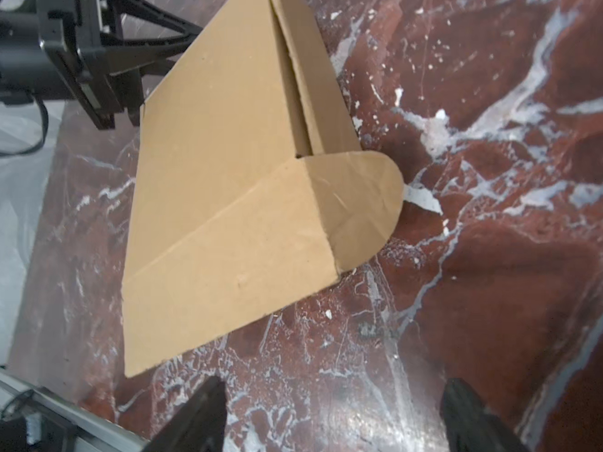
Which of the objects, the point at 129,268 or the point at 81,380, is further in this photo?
the point at 81,380

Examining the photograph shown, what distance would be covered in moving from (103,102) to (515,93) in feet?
0.95

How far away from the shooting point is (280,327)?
0.652 ft

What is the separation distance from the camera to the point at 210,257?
0.510ft

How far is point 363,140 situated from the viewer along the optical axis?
18.2 cm

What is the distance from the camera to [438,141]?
5.98 inches

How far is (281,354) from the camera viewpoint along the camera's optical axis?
7.65 inches

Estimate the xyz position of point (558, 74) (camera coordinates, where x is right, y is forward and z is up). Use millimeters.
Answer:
(112, 122, 62)

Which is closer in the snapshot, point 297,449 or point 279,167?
point 279,167

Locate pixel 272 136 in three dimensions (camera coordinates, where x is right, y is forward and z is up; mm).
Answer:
(-13, 145, 39)

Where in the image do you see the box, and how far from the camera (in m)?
[225,176], 0.162 m

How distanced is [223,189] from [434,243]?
0.353 feet

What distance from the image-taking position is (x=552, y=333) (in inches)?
4.36

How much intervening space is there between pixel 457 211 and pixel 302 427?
137mm

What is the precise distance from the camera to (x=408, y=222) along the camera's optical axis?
155 mm

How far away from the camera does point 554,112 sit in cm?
12.1

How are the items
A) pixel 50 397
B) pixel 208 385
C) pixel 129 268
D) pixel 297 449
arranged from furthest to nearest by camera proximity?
pixel 50 397 > pixel 129 268 > pixel 297 449 > pixel 208 385

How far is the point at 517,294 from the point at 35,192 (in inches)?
33.02
